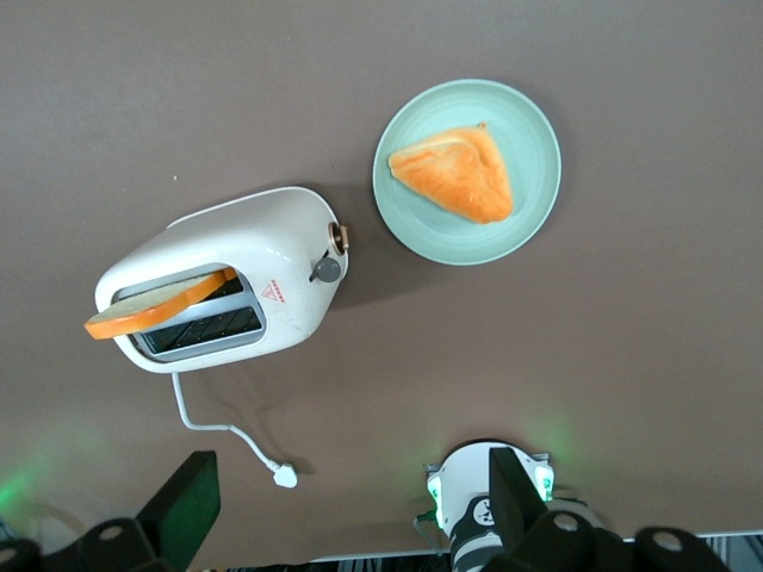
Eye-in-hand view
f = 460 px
A string stretched from the plate at [411, 213] to the red sticker at [274, 290] would measure 19.7 centimetres.
A string stretched from the toast at [457, 175] to the bread at [156, 308] would measure 30.6 centimetres.
A string stretched from the toaster at [277, 244] to the small grey button at [326, 272] would measure 5.1 centimetres.
A grasp on the toast requires a jaw opening of about 9.5 centimetres.
Measured from the camera, the small grey button is 42.8 centimetres away.
